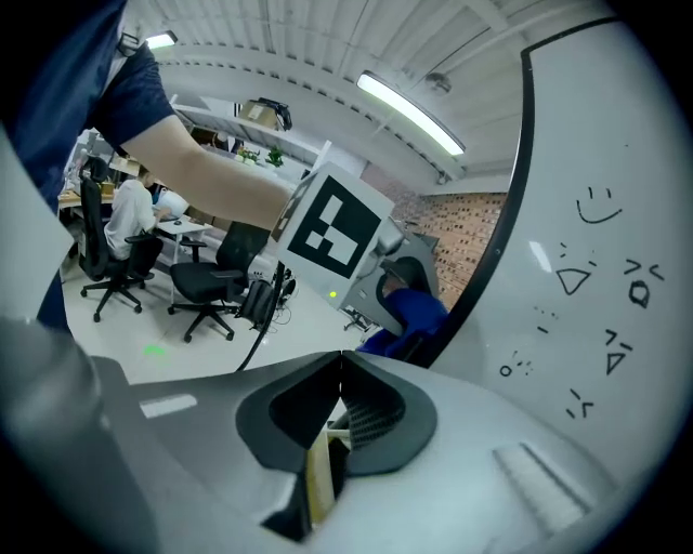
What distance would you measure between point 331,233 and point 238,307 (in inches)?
70.03

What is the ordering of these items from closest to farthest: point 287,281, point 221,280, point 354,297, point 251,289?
1. point 354,297
2. point 221,280
3. point 251,289
4. point 287,281

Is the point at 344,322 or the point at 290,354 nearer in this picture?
the point at 290,354

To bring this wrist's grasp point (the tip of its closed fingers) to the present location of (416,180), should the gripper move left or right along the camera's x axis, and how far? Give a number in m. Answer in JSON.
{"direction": "right", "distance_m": 1.084}

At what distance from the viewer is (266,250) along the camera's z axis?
1.664 m

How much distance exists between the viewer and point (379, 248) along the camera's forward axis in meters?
0.120

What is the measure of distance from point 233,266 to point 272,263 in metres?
0.449

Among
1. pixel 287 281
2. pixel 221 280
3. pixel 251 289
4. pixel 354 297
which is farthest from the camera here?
pixel 287 281

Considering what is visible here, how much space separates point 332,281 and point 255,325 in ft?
5.539

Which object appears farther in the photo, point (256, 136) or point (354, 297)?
point (256, 136)

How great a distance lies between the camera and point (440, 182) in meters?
2.040

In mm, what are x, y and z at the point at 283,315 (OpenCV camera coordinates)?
(-723, 539, 1836)

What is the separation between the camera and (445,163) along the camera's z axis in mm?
1695

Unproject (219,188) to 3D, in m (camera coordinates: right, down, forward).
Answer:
(-0.145, -0.096, 0.151)

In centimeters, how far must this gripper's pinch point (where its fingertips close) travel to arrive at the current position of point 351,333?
220.4

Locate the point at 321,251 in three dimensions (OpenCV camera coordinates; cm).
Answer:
(-1.4, -1.1, 9.7)

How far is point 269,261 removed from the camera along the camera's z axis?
1607 millimetres

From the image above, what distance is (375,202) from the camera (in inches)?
4.02

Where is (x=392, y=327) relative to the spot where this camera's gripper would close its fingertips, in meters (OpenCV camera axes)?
(0.061, 0.010, 0.062)

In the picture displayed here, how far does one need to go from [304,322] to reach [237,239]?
1217mm

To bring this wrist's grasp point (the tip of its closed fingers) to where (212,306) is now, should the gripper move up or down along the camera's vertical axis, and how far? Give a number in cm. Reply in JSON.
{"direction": "down", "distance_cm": 26.6}

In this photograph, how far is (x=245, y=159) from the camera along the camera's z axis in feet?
4.007

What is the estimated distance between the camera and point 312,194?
0.086 metres

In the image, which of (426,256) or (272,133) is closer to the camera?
(426,256)

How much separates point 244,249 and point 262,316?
713 millimetres

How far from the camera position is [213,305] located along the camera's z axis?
1.197 metres

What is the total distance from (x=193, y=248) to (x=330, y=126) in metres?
2.118
